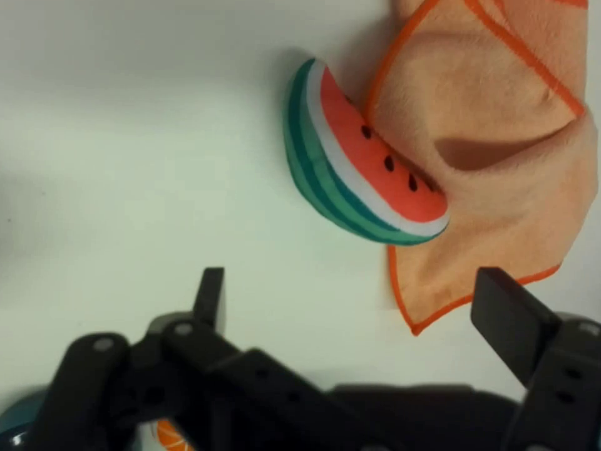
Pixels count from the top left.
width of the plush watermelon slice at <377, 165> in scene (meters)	0.052
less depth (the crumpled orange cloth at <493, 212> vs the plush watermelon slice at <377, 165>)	plush watermelon slice
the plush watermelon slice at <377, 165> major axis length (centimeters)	10.6
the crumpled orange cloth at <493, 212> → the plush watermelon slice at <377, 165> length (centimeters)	9.9
